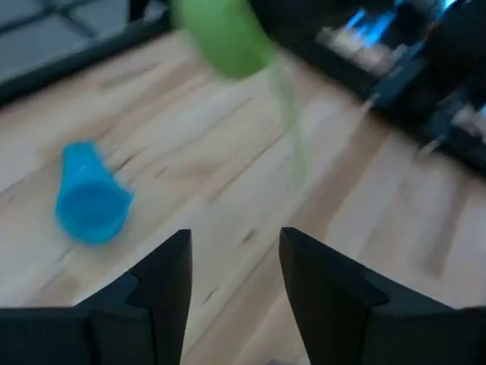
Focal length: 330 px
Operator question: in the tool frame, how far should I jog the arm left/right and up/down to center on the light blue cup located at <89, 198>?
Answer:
120 millimetres left and 61 millimetres down
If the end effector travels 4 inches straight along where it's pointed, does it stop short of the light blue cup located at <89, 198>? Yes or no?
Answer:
yes
